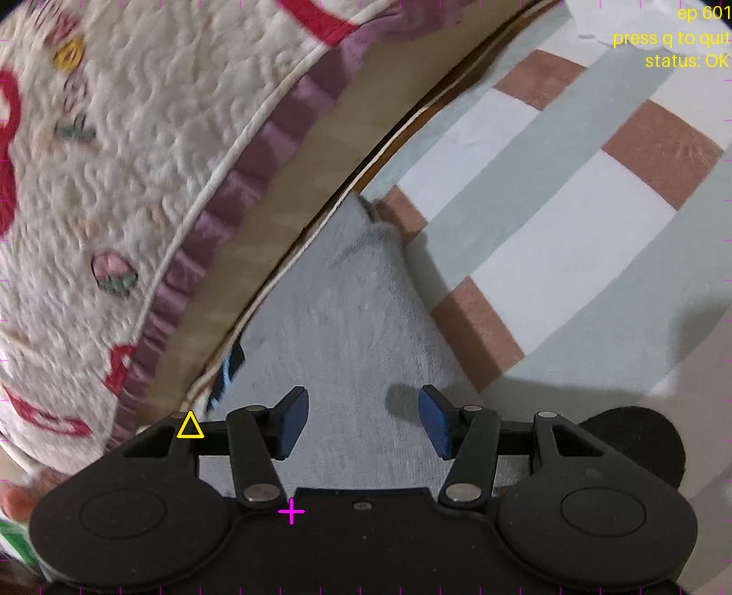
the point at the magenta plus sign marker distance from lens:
0.053 m.
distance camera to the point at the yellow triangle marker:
0.080 m.
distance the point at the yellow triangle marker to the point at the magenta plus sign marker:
0.045 m.
